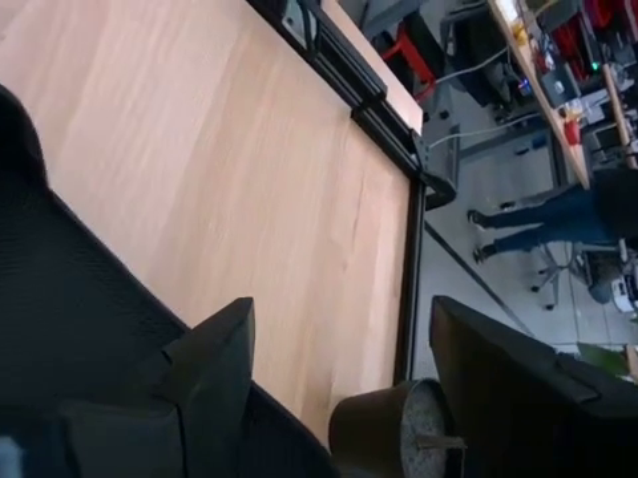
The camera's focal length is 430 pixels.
Question: Work out which of point (222,211) and point (339,367) is closer to the camera.
Answer: point (222,211)

Question: Work out which of point (432,284) and point (508,448) is closer to the camera.
Answer: point (508,448)

Question: Work out which of point (186,318) and point (557,90) is closer to the camera.
Answer: point (186,318)

